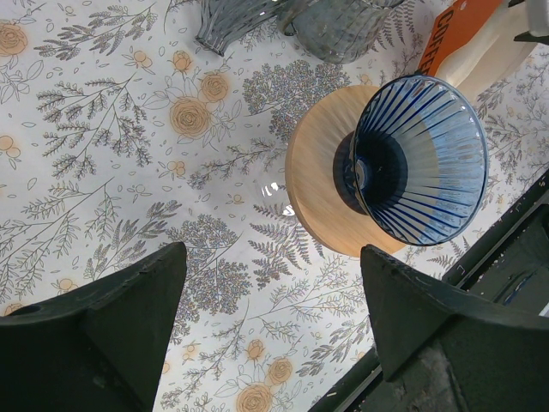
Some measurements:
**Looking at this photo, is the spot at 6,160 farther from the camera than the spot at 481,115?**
nope

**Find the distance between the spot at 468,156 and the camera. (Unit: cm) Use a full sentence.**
Measured from the camera, the spot at 468,156 is 20.5 centimeters away.

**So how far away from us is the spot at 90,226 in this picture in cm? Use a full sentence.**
The distance from the camera to the spot at 90,226 comes out to 30.2 centimeters.

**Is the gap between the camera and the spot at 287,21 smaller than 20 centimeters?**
nope

